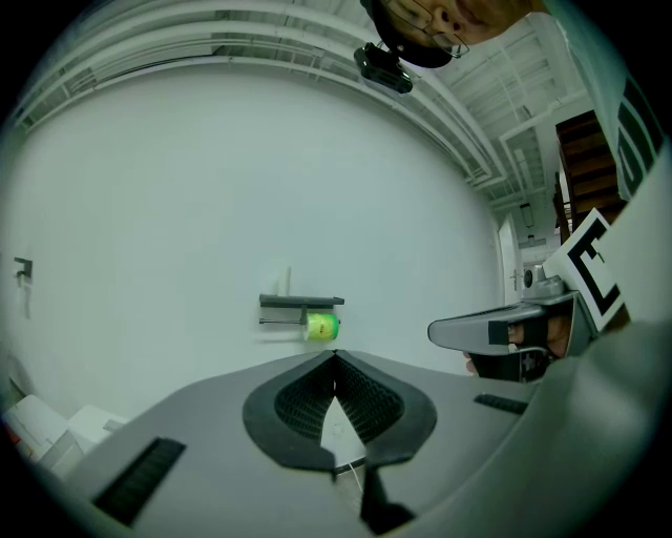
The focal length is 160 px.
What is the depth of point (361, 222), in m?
0.752
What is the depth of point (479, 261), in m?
1.446
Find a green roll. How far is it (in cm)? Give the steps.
Location: (321, 327)
Edges: (306, 326), (340, 328)
Size in pixels = √((340 − 306)² + (328 − 326)²) = 34 px
True size ≈ 11.3 cm
Depth = focal length × true size / size in pixels = 160 × 11.3 / 34 = 53.2 cm
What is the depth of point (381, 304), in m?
0.749
